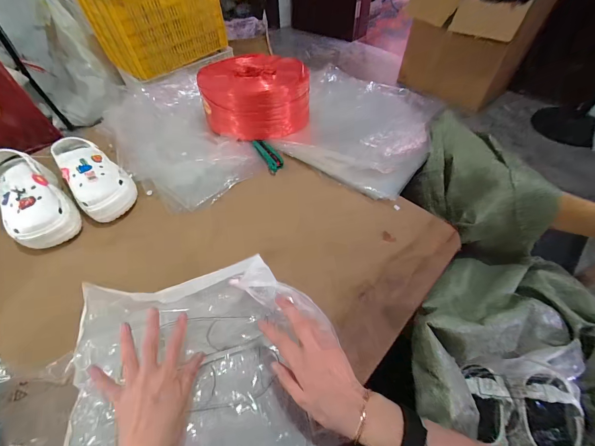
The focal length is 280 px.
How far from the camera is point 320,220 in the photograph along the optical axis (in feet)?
1.792

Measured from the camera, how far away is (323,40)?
7.476ft

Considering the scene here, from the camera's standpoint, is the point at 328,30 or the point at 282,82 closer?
the point at 282,82

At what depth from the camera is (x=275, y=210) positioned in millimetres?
582

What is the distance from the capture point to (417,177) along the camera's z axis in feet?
2.175

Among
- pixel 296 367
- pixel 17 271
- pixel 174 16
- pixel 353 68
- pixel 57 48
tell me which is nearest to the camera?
pixel 296 367

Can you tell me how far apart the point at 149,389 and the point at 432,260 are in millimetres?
475

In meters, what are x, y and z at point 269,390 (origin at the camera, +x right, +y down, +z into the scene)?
(-0.040, 0.238, 0.391)

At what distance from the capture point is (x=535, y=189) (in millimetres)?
463

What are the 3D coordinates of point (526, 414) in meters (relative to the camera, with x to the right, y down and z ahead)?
(0.402, 0.336, 0.484)

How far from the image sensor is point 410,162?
59.2 centimetres

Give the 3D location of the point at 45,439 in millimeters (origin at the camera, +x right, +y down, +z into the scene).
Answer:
(-336, 289, 367)

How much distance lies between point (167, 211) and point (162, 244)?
0.077m

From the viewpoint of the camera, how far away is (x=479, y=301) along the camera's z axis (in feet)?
1.713

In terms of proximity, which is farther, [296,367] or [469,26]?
[469,26]

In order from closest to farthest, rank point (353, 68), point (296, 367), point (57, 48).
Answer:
point (296, 367) < point (57, 48) < point (353, 68)

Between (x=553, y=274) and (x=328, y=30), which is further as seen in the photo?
(x=328, y=30)

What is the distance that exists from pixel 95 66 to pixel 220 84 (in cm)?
137.6

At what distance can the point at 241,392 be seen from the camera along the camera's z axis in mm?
386

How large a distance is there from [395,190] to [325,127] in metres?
0.400

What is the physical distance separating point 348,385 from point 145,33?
5.450 ft

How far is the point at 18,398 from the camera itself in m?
0.369

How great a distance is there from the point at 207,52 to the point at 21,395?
1728 mm
